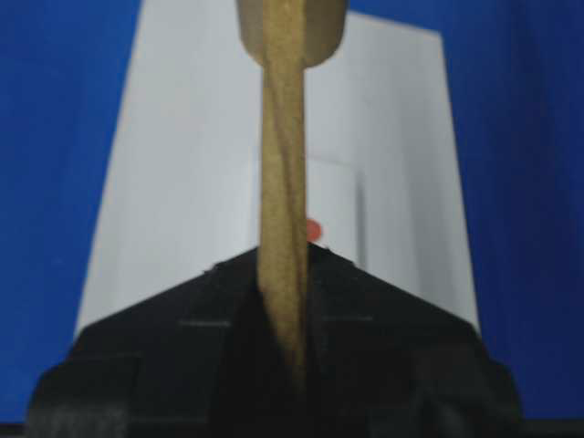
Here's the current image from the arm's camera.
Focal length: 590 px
Less than 1.2 m from the camera: is that where pixel [428, 26] is? Reply YES or NO.
YES

Is pixel [407, 260] or is pixel [492, 54] the farther one from the camera?
Pixel [492, 54] is deeper.

So how far away from us is pixel [191, 226] in this picture (metres)?
It's 0.340 m away.

Of pixel [179, 195] and pixel [304, 276], which is a longer way from the camera?
I'd go with pixel [179, 195].

distance from camera to pixel [510, 293] (metres)?
Approximately 0.385 m.

